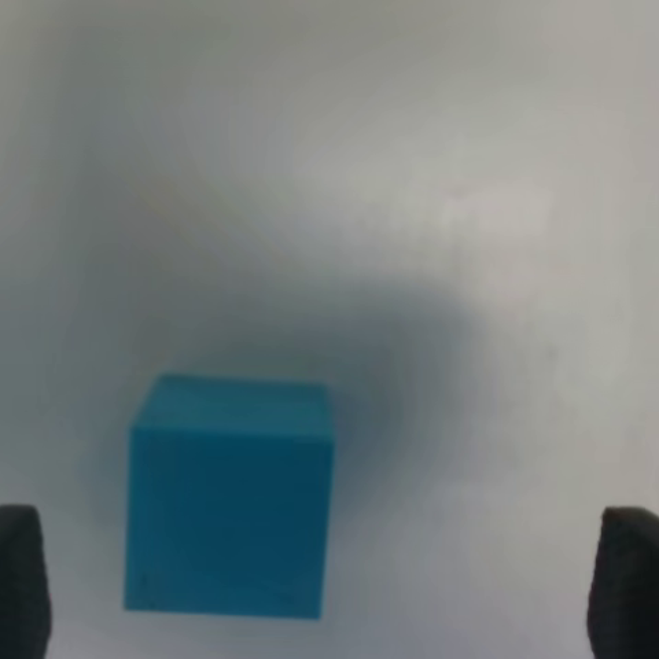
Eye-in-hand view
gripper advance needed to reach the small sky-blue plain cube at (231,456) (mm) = 40
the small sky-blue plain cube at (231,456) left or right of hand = left
